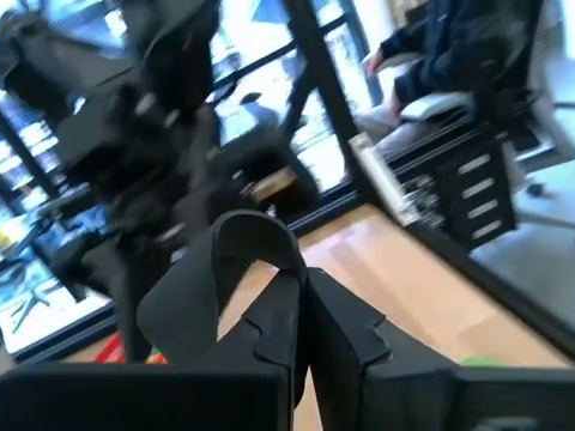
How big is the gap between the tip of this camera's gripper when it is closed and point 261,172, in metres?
0.124

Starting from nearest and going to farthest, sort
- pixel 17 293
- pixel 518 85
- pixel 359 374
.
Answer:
pixel 359 374
pixel 518 85
pixel 17 293

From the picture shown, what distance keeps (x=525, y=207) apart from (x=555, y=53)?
6.575 feet

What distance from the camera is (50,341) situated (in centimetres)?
64.8

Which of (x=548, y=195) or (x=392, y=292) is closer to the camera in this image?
(x=392, y=292)

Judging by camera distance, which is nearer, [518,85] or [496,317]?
[496,317]

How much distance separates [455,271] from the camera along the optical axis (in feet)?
1.479

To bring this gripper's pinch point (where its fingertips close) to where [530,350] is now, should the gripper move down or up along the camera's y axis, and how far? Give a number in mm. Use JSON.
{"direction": "down", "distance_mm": 94}

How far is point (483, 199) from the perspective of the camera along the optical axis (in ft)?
2.235

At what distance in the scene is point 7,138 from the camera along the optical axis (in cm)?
103.0

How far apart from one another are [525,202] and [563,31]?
6.164 feet

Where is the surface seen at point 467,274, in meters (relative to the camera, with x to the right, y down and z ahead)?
(0.196, 0.065, 0.434)

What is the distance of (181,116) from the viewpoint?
0.244 metres

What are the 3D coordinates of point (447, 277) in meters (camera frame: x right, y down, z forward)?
(0.179, 0.070, 0.448)

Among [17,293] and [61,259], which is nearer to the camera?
[61,259]

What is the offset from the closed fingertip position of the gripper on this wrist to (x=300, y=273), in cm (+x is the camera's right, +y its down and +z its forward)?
(0.0, -0.5, -0.8)

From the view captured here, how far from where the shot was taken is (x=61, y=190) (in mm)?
1098

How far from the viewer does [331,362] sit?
77 millimetres

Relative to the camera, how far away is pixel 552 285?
51.80 inches

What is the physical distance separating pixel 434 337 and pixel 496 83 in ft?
1.490

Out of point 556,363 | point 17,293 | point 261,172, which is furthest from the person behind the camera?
point 17,293

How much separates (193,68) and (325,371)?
224mm

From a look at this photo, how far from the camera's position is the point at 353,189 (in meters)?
0.664

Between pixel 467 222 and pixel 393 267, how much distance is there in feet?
0.888

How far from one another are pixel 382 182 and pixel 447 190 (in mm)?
156

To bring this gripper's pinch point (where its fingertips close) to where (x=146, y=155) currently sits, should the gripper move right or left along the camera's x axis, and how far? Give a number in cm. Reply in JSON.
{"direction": "left", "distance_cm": 8.9}

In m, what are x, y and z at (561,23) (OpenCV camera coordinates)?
(1.886, -1.331, 2.798)
